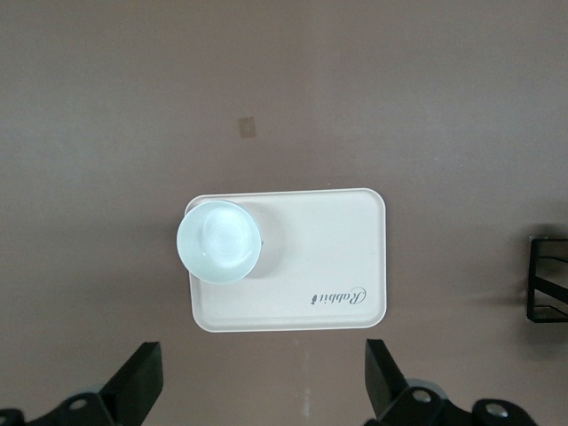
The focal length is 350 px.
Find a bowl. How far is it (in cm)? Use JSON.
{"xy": [219, 240], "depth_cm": 52.3}
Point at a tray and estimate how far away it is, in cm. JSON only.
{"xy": [328, 257], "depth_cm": 53.6}
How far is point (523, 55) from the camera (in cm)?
48.9
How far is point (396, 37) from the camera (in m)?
0.492
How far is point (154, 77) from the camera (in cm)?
51.1
